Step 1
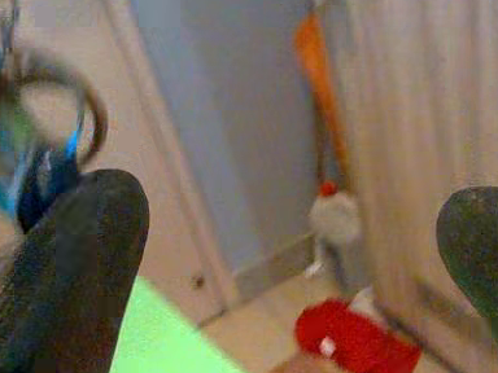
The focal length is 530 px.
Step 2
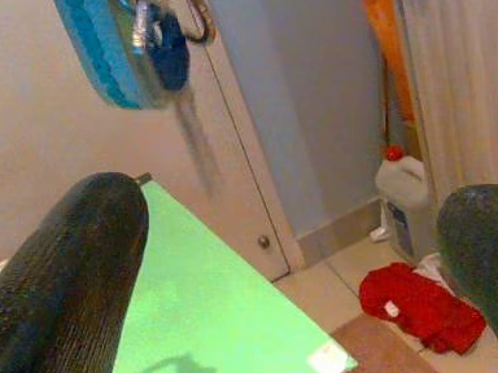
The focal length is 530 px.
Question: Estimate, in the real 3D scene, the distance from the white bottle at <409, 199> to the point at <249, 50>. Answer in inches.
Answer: 17.4

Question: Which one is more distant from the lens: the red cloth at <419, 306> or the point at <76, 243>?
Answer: red cloth at <419, 306>

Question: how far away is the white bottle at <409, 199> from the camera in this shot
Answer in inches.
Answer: 41.2

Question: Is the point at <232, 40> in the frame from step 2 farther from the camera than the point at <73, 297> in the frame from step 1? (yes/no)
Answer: Yes.

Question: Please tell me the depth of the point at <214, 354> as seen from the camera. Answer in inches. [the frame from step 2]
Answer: 17.3

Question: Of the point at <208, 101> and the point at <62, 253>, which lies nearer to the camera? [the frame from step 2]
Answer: point at <62, 253>

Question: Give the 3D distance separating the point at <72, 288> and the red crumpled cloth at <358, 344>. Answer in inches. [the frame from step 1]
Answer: 40.7

